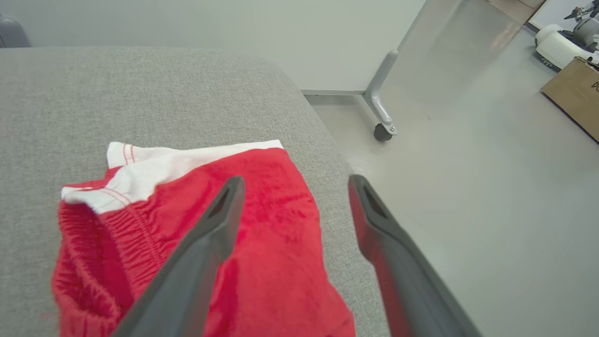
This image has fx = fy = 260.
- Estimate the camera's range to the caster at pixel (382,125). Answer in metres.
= 0.980
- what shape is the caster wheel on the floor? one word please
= round
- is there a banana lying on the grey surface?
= no, there's no banana on the grey surface.
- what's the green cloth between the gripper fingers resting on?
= the cloth is actually red with some white, and it's resting on a grey surface.
